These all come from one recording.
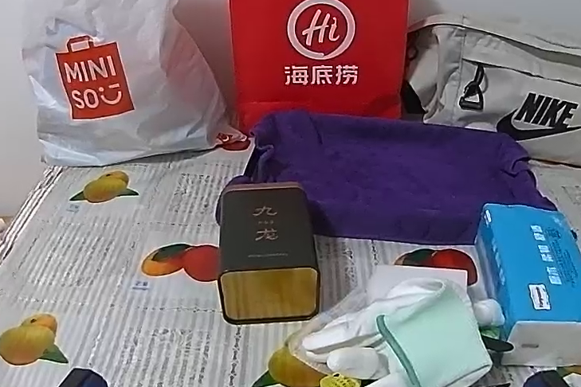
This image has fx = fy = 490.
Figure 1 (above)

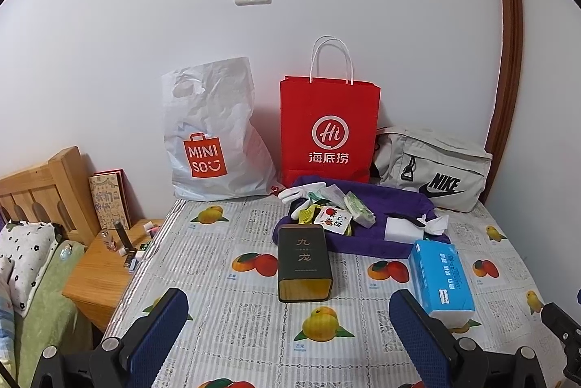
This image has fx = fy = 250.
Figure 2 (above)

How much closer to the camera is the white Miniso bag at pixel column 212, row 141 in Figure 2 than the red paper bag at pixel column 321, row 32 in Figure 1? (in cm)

11.8 cm

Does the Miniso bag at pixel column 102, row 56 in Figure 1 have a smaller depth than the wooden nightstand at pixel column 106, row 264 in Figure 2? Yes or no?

yes

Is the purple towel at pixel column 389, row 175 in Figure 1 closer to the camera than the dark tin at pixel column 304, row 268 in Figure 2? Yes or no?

no

